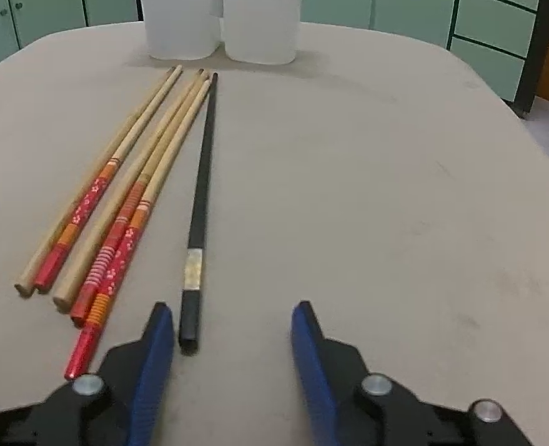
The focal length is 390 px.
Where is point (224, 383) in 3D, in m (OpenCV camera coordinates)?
(-0.015, 0.050, 0.113)

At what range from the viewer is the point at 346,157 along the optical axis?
211 mm

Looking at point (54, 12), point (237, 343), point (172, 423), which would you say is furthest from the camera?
point (54, 12)

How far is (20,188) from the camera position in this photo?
0.18 metres

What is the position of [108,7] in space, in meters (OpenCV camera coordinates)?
(-0.837, -1.137, 1.637)

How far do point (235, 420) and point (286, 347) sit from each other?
0.100 ft

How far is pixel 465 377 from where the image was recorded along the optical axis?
4.54 inches

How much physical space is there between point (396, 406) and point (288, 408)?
45mm

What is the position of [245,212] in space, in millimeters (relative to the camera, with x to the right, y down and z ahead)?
(-13, -5, 173)

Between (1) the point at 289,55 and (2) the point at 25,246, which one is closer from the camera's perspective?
(2) the point at 25,246

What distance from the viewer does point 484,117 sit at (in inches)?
10.67

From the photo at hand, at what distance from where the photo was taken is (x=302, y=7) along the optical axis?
5.252 ft

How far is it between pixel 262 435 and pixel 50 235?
0.12 m

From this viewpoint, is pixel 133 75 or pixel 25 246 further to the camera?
pixel 133 75

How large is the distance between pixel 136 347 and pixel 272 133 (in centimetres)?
16.4

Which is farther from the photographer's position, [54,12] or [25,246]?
[54,12]

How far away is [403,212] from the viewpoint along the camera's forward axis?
17.8 cm

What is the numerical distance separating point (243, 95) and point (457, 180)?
15.7 cm

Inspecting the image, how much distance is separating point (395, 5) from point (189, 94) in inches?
62.44

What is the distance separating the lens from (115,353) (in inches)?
3.45

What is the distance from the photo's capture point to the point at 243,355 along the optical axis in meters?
0.12

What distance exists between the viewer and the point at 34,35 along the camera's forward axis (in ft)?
4.11

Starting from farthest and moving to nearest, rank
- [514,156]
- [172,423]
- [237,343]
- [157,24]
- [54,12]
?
[54,12] > [157,24] > [514,156] > [237,343] > [172,423]
